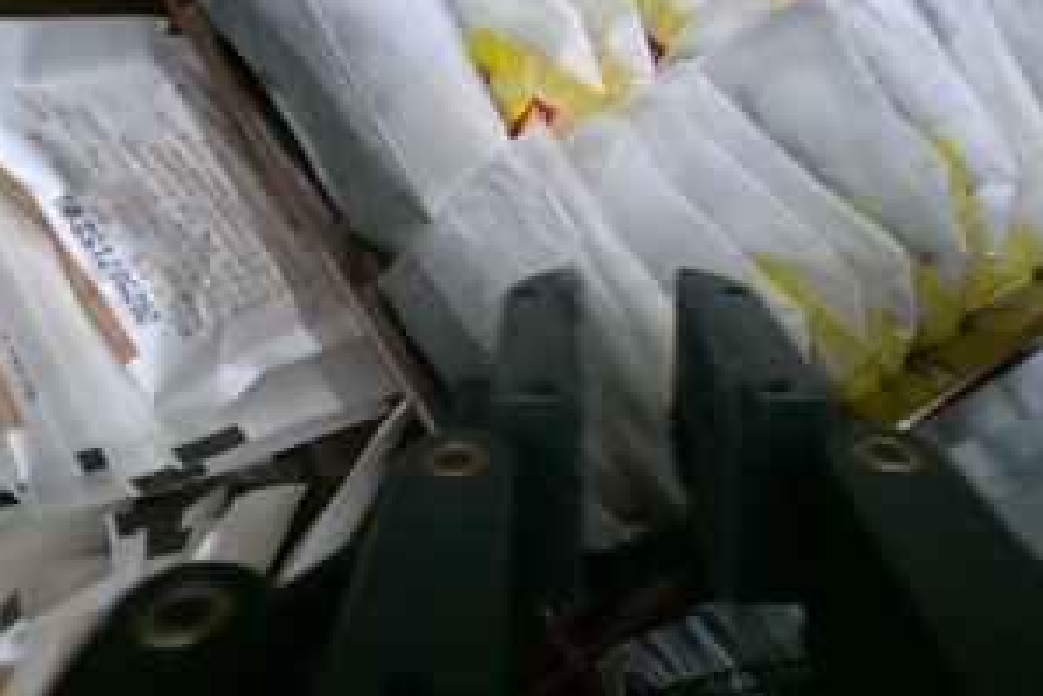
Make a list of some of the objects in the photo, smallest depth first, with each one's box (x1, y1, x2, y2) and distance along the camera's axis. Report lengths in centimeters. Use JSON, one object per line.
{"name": "white tea bag packet", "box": [514, 126, 676, 402], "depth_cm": 11.4}
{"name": "white tea bag packet", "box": [382, 150, 682, 549], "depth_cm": 11.5}
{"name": "white tea bag packet", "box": [616, 91, 886, 402], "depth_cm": 11.6}
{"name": "white tea bag packet", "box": [654, 63, 917, 346], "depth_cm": 11.7}

